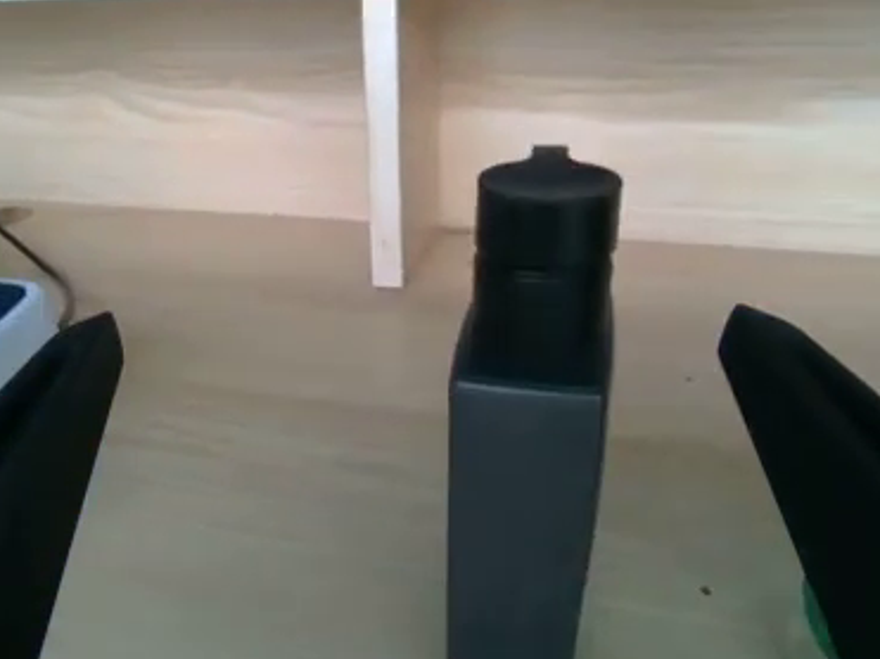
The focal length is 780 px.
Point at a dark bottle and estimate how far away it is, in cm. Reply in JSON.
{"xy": [532, 359], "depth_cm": 16.4}
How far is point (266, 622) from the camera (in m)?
0.248
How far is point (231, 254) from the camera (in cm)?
51.1
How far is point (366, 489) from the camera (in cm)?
30.0
